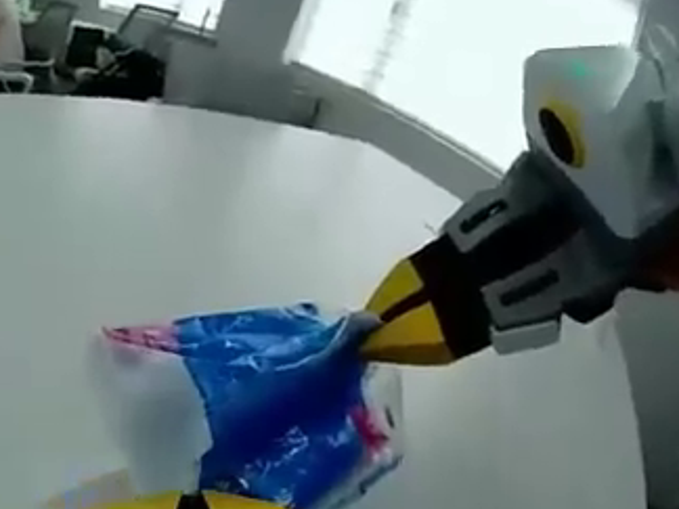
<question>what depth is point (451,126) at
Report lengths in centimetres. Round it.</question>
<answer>221 centimetres or so.</answer>
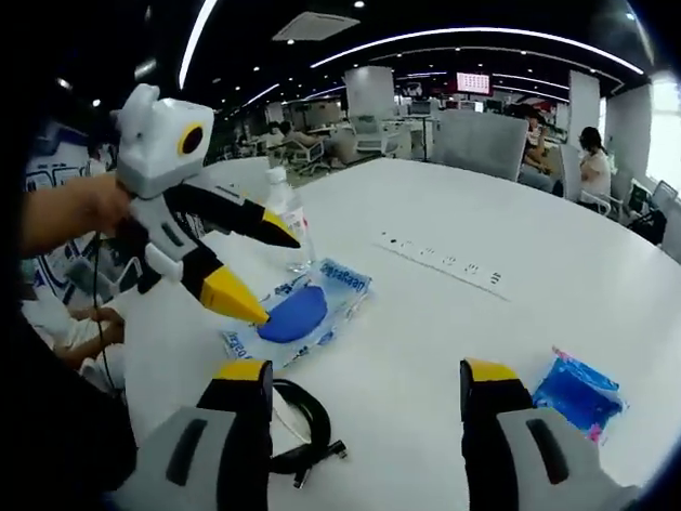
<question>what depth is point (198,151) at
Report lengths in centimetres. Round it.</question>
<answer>14 centimetres or so.</answer>
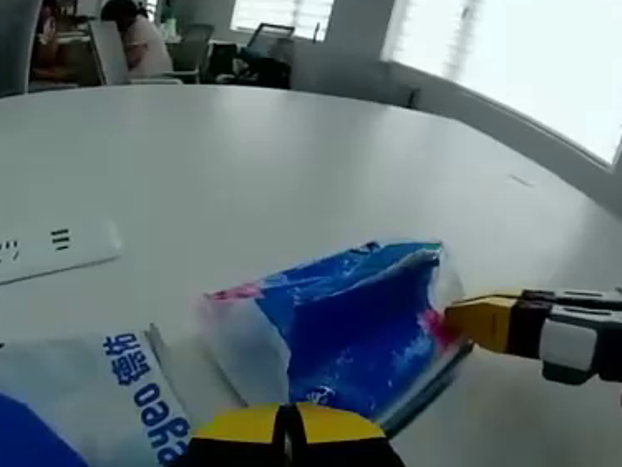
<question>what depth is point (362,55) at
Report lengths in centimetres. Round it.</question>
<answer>245 centimetres or so.</answer>
